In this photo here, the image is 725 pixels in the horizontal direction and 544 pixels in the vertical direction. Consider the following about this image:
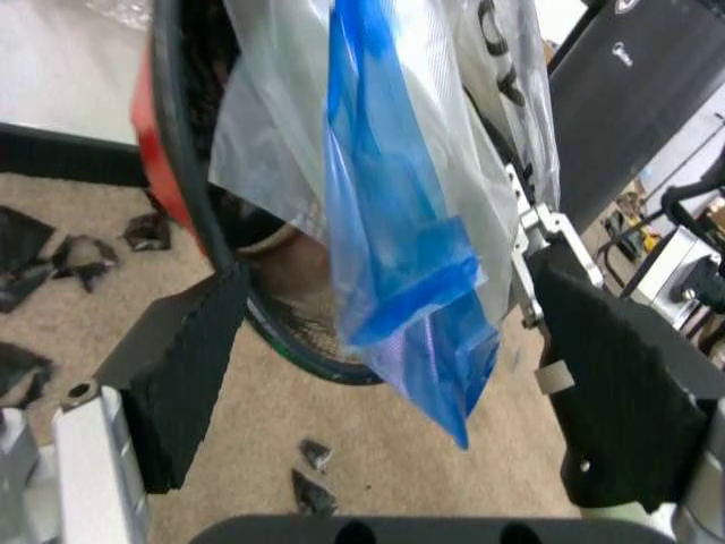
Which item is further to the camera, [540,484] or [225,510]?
[540,484]

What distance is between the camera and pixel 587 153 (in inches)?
26.83

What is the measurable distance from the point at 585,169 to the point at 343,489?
23.97 inches

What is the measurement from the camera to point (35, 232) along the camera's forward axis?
40.6cm

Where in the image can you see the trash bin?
(170, 170)

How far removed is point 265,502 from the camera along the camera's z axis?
0.412 m

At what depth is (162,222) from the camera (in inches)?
20.19

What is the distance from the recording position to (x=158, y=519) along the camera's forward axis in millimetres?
350

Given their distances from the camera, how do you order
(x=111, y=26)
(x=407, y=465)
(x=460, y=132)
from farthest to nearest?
1. (x=407, y=465)
2. (x=111, y=26)
3. (x=460, y=132)

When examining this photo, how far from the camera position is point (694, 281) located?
0.681ft

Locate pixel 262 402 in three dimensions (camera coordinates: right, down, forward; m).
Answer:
(-0.127, 0.123, 0.474)

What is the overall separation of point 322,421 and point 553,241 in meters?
0.362

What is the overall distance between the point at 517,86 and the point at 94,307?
1.467ft

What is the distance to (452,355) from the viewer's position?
0.164 m

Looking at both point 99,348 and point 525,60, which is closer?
point 525,60

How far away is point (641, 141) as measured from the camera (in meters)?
0.656

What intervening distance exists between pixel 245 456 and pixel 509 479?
47.4cm

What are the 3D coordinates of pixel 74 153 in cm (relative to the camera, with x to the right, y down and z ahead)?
(-35.1, -11.2, 44.6)
